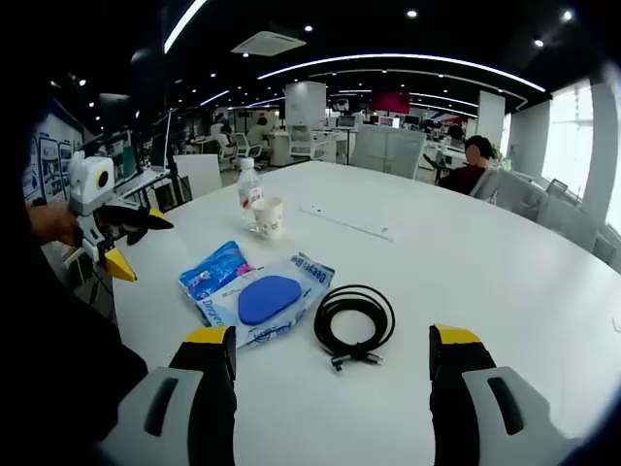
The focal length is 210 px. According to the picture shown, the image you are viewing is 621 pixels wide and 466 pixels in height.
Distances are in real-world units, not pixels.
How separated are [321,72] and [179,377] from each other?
606.7 centimetres

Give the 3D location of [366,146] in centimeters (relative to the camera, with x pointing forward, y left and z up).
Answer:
(119.6, -25.0, 57.5)

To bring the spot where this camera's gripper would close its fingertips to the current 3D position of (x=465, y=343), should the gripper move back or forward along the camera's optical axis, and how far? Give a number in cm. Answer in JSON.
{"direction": "back", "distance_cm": 5.3}

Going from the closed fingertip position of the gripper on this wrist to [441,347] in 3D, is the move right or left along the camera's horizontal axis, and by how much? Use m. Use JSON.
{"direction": "right", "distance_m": 0.044}

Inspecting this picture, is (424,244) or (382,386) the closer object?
(382,386)

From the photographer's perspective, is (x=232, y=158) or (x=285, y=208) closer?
(x=285, y=208)

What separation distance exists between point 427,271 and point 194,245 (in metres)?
0.55

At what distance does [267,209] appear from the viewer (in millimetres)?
425

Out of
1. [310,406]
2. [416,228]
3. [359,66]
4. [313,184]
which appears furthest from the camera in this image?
[359,66]

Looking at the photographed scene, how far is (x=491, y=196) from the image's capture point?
1.12 metres

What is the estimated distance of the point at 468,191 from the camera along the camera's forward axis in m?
1.23

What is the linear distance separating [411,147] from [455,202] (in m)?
0.46

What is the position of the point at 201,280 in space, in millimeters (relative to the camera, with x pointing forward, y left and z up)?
(312, 222, -76)

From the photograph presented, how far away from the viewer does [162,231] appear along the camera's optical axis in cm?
50.9

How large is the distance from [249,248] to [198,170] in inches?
87.89

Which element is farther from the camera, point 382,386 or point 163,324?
point 163,324

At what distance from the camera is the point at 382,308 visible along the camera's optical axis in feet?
0.98

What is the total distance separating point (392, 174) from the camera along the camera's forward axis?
1120 millimetres

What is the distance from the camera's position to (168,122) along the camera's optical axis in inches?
22.73

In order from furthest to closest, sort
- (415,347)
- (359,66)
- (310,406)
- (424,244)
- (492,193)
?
(359,66), (492,193), (424,244), (415,347), (310,406)

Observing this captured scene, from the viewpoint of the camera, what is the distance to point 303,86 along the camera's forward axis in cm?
405.2

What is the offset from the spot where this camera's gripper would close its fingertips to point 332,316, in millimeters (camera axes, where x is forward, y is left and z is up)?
(161, 3, -61)

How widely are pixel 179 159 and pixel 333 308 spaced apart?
2677 millimetres

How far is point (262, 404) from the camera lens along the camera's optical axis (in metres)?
0.18

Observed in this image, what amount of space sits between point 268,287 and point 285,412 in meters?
0.20

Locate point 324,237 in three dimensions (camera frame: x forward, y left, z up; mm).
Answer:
(487, 5, 0)

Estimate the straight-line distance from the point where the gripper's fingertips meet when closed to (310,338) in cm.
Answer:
16.7
